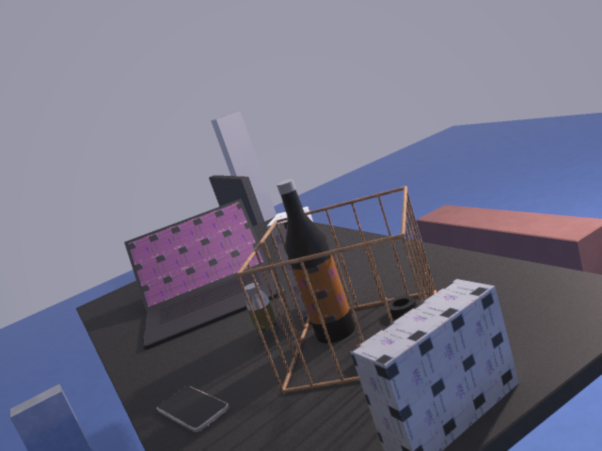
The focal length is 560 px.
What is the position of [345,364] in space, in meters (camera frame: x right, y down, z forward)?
(0.074, 0.231, 0.932)

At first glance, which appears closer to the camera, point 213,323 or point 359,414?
point 359,414

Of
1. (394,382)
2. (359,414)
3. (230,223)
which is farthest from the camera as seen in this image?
(230,223)

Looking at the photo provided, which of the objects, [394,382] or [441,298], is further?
[441,298]

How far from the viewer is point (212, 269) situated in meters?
1.514

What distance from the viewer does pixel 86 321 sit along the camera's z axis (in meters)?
1.596

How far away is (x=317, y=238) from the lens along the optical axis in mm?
974

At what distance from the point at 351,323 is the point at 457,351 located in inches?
14.25

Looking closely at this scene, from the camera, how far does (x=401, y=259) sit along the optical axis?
1281 mm

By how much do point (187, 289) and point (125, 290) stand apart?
14.61 inches

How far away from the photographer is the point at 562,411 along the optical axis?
1741 millimetres

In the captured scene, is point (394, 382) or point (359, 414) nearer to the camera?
point (394, 382)

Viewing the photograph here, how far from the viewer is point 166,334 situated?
1.278 meters

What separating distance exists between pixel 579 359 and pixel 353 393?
1.045ft

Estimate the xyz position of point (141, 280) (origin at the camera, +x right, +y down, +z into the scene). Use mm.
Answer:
(-427, 147, 1501)

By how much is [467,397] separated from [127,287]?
133.3 centimetres

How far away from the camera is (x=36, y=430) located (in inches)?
87.90

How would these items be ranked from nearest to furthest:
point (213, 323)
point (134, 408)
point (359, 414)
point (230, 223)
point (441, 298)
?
point (441, 298) < point (359, 414) < point (134, 408) < point (213, 323) < point (230, 223)

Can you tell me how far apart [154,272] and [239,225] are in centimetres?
26.0

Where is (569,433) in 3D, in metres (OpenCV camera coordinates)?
(0.789, 0.612, 1.647)

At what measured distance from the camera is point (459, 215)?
2383 millimetres

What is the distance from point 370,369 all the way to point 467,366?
13.0 cm

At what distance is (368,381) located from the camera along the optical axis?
2.177 feet
